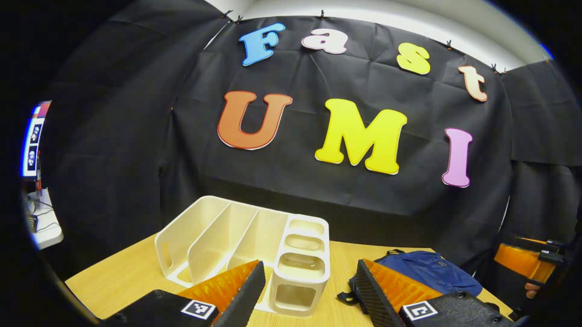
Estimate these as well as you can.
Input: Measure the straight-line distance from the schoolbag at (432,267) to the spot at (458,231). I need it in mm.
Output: 404 mm.
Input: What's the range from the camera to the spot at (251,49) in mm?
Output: 793 mm.
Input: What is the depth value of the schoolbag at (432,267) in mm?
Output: 355 mm.
